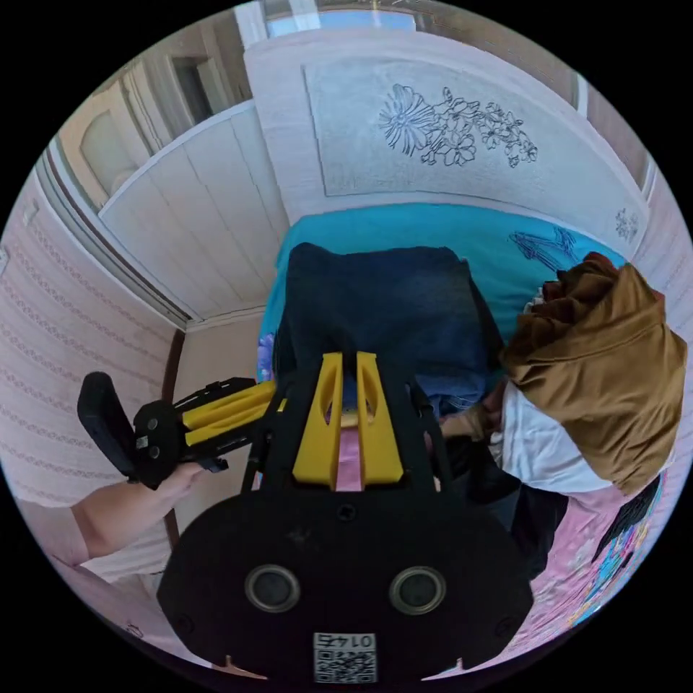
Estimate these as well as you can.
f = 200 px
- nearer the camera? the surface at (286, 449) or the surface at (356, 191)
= surface at (286, 449)
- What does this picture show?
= A fisheye view from a black and yellow gripper over a bed piled with folded clothes, with a person's arm and a second gripper at the left.
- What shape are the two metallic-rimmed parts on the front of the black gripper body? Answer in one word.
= Round
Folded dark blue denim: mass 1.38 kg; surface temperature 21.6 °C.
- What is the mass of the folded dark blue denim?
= The folded dark blue denim has a mass of 1.38 kg.
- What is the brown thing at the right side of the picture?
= A pile of brown cloth
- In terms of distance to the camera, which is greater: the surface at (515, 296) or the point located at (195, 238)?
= point located at (195, 238)
